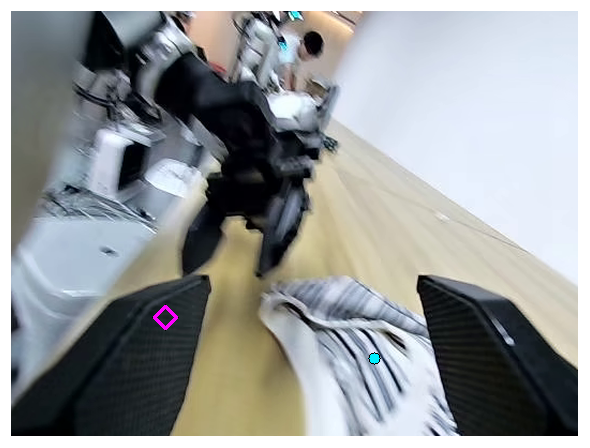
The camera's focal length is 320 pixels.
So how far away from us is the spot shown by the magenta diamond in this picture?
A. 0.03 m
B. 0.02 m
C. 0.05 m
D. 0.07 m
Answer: D
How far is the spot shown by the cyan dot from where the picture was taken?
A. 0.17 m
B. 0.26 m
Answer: B
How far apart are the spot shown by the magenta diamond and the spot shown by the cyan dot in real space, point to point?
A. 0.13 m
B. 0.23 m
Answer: B
